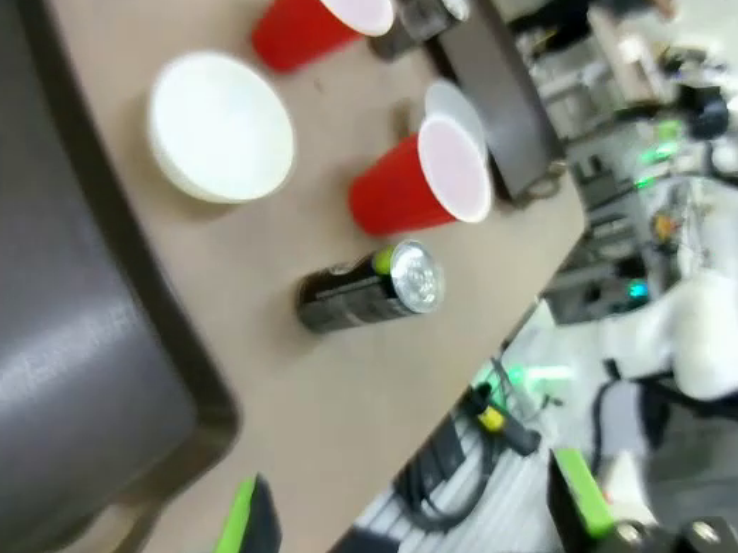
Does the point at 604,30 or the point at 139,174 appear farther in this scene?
the point at 604,30

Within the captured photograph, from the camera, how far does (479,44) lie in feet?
2.252

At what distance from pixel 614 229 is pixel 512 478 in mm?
1942

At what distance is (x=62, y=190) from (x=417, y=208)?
254 mm

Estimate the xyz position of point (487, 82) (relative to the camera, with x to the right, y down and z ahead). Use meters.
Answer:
(0.166, -0.274, 0.678)

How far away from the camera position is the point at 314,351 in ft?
1.320

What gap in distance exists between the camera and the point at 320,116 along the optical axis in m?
0.454

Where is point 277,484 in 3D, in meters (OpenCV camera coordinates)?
(-0.068, 0.154, 0.356)

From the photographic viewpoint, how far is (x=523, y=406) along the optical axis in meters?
0.852

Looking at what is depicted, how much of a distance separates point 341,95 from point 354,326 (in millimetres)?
241

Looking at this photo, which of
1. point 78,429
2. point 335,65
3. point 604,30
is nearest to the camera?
point 78,429

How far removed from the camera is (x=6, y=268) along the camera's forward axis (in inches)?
9.86

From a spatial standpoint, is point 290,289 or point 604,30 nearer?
point 290,289

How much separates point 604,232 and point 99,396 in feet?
8.400

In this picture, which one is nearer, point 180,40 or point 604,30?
point 180,40

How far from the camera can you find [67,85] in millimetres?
273

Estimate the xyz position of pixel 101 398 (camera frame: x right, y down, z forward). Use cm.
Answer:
(-16.6, 7.5, 28.2)

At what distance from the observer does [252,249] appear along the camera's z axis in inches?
14.82

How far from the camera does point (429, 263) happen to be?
330 mm

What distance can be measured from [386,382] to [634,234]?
2295mm

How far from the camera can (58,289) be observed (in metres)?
0.274

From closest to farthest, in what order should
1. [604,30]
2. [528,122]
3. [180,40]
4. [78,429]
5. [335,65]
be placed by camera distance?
[78,429] < [180,40] < [335,65] < [528,122] < [604,30]

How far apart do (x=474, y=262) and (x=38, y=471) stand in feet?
1.607
